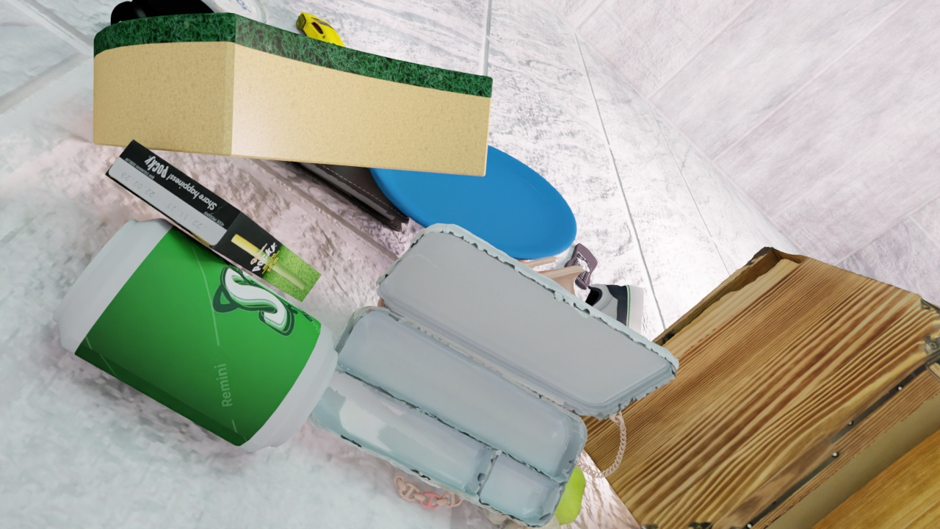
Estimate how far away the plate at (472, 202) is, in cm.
68.8
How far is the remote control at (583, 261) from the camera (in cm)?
100.2
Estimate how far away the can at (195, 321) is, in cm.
39.4
